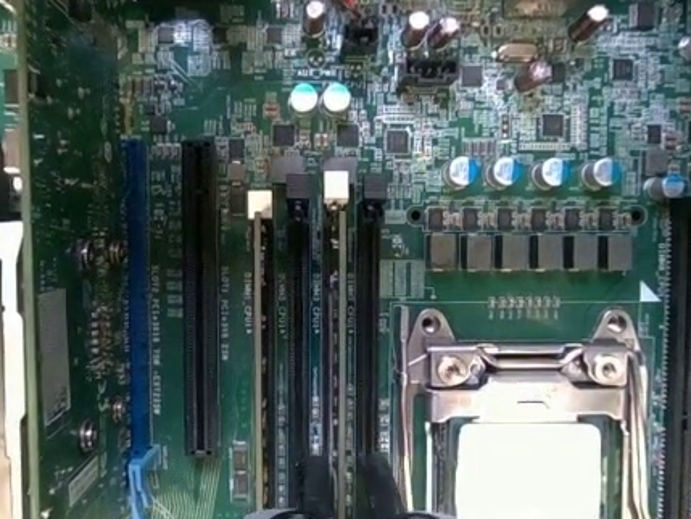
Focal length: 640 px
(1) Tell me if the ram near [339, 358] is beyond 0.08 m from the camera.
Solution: yes
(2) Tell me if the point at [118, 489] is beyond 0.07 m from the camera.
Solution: yes
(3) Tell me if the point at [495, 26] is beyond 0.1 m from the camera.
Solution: yes
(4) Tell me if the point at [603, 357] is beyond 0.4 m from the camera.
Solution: no
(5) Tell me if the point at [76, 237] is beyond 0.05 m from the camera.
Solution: yes
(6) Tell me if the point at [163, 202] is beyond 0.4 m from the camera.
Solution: no
